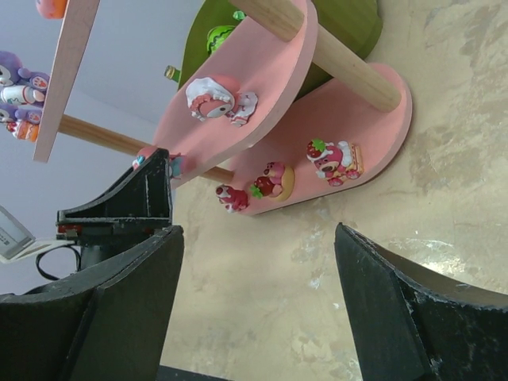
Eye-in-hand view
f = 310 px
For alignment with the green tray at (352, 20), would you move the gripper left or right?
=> Right
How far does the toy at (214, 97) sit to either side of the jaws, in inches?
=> 1.5 inches to the left
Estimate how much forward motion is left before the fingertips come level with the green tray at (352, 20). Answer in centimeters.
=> ~36.6 centimeters
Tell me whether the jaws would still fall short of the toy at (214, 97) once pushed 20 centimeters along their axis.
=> No
